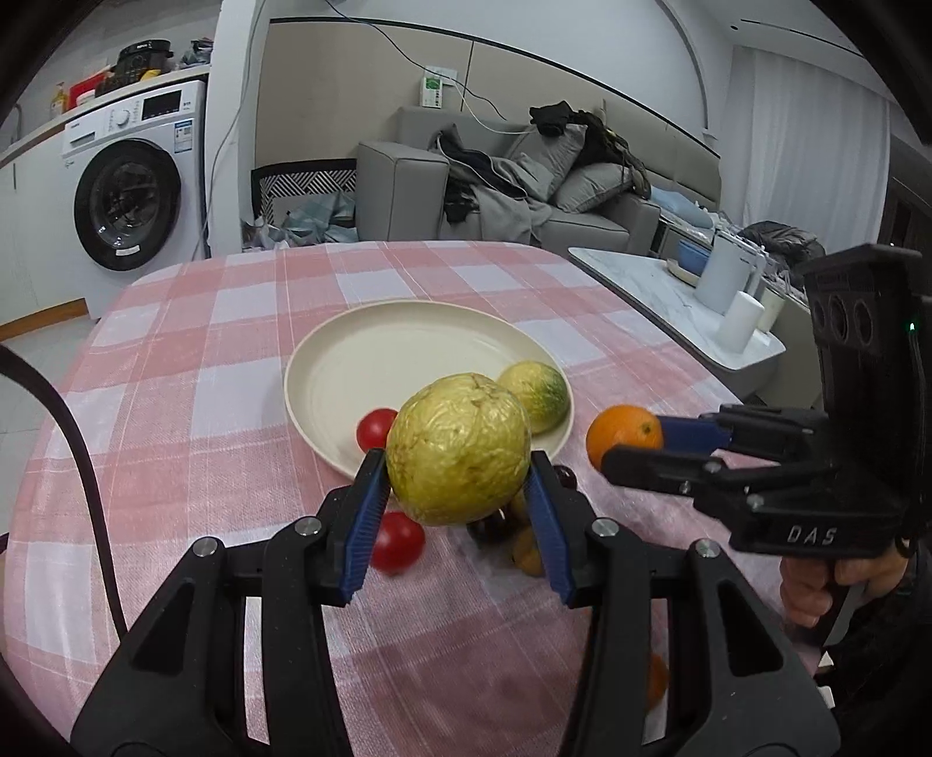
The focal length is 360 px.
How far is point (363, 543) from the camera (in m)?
0.081
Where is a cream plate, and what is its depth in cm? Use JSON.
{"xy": [367, 358], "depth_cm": 27.5}
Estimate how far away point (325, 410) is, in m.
0.226
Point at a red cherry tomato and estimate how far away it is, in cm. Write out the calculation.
Position in the image: (373, 427)
Edge pixels: (365, 452), (381, 408)
Size in pixels = √((381 − 365)² + (452 − 408)²) = 47 px
Real size ≈ 2.6 cm
Depth = focal length × real size ÷ size in pixels = 360 × 2.6 ÷ 47 = 19.9 cm
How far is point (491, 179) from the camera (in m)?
1.193
